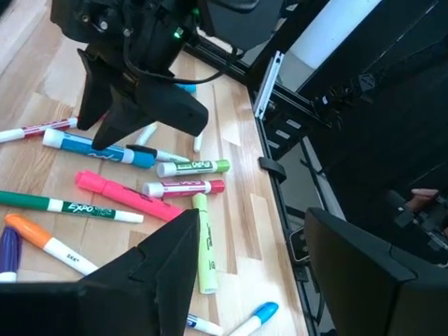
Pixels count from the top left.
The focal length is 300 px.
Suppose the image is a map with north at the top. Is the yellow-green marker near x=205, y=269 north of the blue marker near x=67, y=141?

No

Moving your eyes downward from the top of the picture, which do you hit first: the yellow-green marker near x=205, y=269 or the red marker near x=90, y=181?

The red marker

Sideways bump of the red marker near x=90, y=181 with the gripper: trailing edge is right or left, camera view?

Right

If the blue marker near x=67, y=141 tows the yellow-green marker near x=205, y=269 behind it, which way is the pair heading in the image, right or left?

Left

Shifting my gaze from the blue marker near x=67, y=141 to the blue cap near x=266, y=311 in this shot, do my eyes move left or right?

Right

